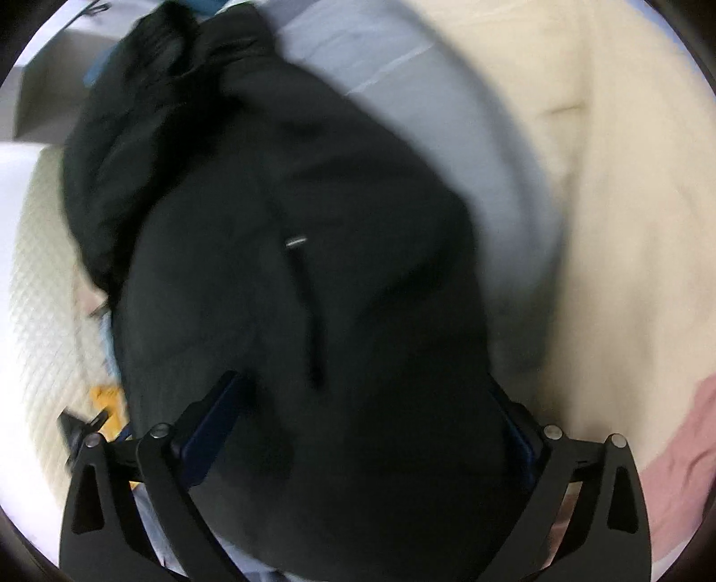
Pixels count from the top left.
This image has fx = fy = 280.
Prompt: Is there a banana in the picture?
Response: No, there is no banana in view.

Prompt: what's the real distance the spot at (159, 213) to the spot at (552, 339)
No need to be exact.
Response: 245 millimeters

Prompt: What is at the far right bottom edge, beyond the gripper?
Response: Pink fabric

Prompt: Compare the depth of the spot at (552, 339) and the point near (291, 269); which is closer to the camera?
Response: the spot at (552, 339)

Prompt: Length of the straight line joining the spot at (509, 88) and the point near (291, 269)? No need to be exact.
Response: 115 millimeters

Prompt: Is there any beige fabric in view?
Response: Yes, there is beige fabric on the right side.

